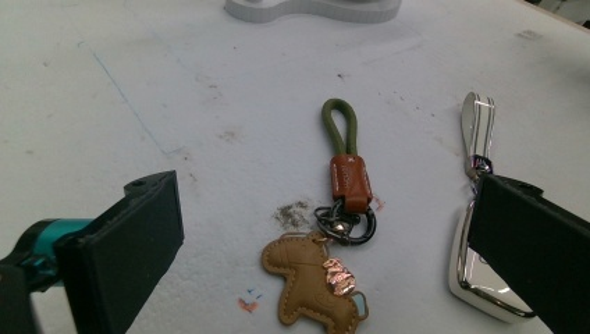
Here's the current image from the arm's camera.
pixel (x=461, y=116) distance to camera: 267mm
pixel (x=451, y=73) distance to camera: 317mm
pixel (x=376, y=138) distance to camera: 228mm
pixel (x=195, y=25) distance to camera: 291mm
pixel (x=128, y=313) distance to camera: 64mm
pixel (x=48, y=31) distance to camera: 246mm
